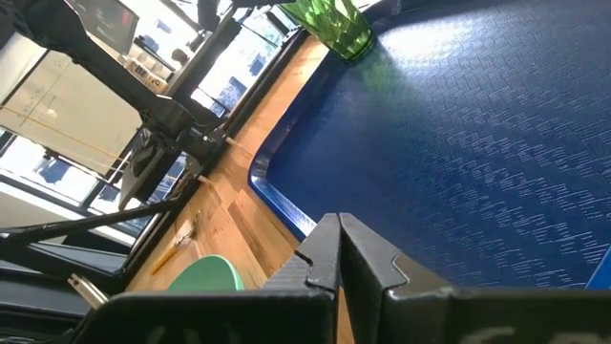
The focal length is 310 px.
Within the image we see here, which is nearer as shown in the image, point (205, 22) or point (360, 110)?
point (205, 22)

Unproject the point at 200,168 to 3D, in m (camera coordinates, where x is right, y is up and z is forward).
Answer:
(-0.255, 0.011, 0.714)

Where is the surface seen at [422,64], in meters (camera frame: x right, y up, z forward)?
(0.127, 0.124, 0.351)

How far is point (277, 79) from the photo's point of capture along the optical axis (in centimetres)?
73.1

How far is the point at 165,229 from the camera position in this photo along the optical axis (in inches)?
28.36

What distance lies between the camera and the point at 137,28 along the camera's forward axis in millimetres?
1195

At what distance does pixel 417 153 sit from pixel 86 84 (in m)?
3.193

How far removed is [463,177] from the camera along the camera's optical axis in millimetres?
237

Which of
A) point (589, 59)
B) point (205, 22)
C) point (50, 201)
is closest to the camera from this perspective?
point (589, 59)

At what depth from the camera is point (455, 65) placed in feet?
1.016

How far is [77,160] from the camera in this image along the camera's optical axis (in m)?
2.831

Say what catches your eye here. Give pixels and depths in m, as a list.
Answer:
- cup (332, 23): 0.441 m

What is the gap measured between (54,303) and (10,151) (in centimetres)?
156.6

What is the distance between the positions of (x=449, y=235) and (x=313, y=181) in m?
0.191

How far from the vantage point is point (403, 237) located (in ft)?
0.812

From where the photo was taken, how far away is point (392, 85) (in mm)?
370

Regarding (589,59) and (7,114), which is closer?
(589,59)

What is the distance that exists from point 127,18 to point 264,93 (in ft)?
2.721
